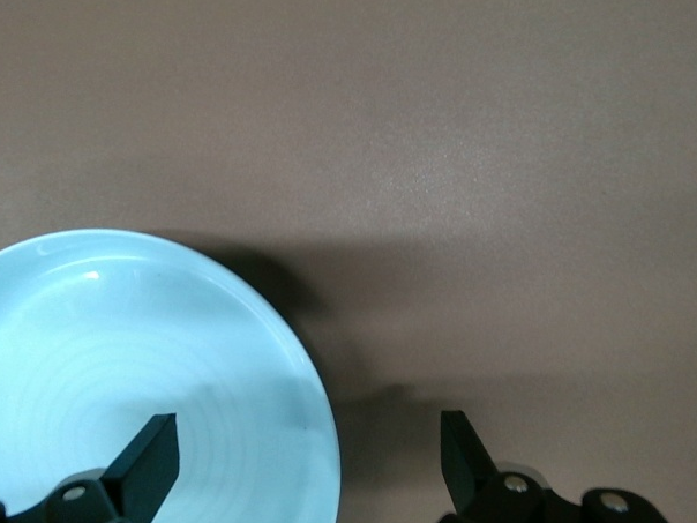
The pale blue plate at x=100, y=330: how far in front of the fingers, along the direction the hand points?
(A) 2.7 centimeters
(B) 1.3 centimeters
A
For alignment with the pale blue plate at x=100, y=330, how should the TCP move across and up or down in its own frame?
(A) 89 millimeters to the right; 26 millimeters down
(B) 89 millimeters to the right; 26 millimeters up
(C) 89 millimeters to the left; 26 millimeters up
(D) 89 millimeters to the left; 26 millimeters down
C
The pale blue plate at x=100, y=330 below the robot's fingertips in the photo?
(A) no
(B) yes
A
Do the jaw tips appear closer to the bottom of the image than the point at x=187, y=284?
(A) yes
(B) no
A
